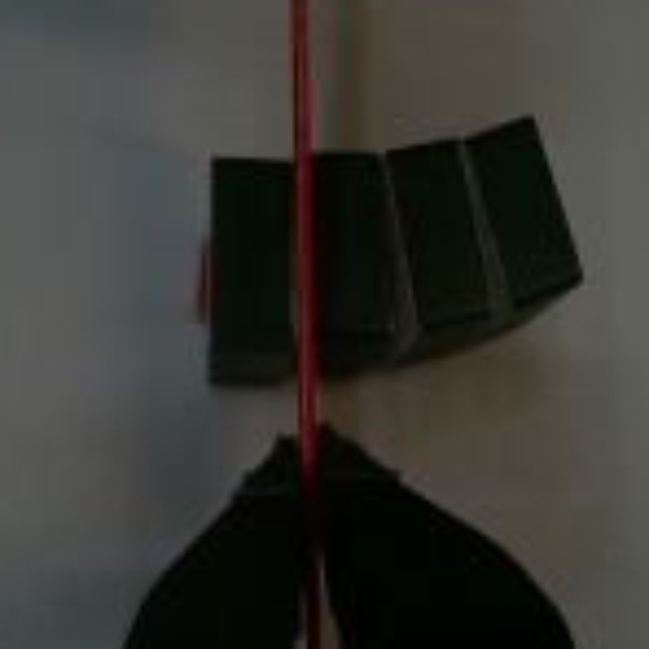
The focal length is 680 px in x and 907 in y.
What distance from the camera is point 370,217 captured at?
147 millimetres

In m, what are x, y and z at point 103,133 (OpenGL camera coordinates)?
(-0.060, 0.039, -0.182)

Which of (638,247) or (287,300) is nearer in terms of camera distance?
(287,300)

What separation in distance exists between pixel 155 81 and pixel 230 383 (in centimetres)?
6.7

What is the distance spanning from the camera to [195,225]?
0.182 m

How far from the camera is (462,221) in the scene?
15.2 cm

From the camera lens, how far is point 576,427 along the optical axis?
0.189 metres

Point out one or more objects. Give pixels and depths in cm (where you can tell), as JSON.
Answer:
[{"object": "knife", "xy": [295, 67]}, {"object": "roll", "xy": [405, 252], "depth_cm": 14.9}]

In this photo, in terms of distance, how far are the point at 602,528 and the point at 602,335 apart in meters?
0.041

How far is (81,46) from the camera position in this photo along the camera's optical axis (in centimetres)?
18.5

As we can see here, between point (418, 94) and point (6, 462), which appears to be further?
point (418, 94)

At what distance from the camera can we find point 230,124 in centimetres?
18.8

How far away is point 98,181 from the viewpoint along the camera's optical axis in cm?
18.0

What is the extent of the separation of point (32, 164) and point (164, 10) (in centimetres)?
4.9

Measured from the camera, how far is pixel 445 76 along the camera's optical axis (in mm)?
201

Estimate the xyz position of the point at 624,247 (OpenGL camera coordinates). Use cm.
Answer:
(8.7, 1.7, -20.2)

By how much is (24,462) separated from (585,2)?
0.191 metres

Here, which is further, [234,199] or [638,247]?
[638,247]
